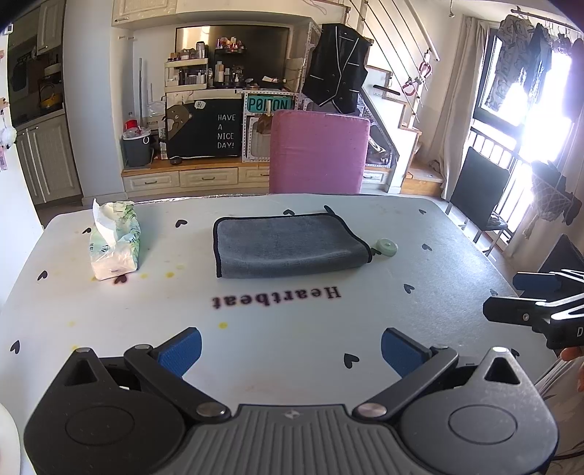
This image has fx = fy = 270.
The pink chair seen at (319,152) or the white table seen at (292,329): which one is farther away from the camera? pink chair
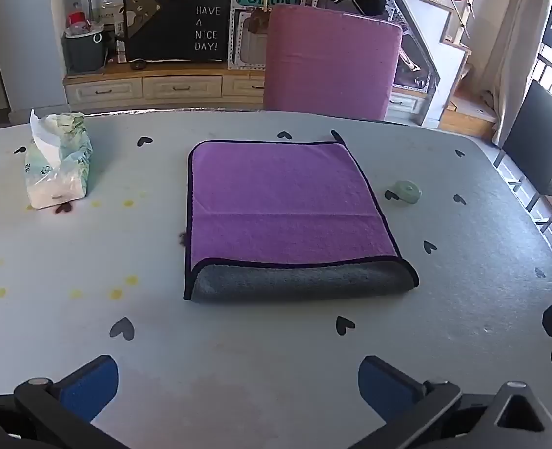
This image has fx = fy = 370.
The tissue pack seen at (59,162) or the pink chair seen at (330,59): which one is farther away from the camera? pink chair
